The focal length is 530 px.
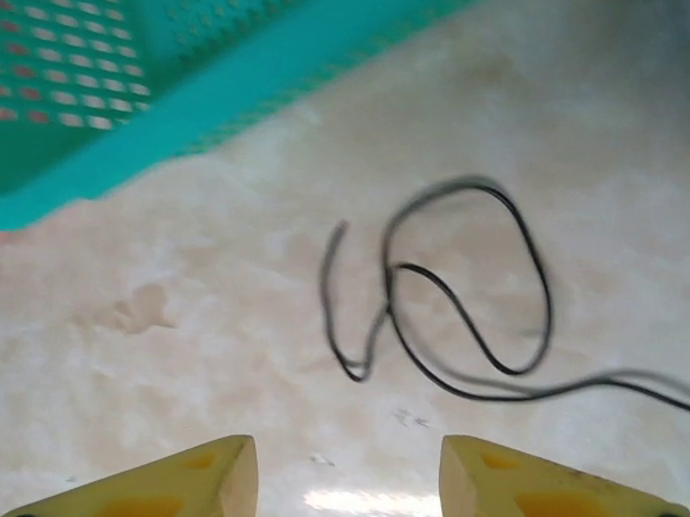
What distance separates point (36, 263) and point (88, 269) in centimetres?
4.7

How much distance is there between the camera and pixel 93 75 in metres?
0.24

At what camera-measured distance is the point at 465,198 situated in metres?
0.22

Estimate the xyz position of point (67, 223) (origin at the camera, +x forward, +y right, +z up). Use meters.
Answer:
(0.316, -0.169, 0.021)

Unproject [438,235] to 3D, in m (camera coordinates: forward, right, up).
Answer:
(0.225, 0.040, 0.010)

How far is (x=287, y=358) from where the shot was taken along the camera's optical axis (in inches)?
10.15

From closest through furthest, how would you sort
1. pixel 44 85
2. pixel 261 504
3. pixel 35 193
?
pixel 35 193
pixel 44 85
pixel 261 504

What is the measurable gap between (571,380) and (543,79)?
0.12 meters

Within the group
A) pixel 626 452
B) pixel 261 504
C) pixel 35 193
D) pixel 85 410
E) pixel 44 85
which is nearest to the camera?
pixel 35 193

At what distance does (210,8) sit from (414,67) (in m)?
0.11

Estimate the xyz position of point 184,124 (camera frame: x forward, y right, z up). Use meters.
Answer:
(0.147, -0.045, 0.038)

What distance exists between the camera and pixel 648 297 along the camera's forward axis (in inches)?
7.64

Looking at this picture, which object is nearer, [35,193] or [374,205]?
[35,193]

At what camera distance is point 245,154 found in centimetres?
26.3

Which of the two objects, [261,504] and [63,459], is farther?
[63,459]

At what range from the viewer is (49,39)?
232 millimetres

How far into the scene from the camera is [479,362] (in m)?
0.22

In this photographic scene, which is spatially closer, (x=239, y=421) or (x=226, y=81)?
(x=226, y=81)

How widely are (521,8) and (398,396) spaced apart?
0.560ft

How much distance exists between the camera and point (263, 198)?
25.9cm

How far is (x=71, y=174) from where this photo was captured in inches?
6.51

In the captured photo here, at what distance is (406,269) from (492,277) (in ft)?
0.12
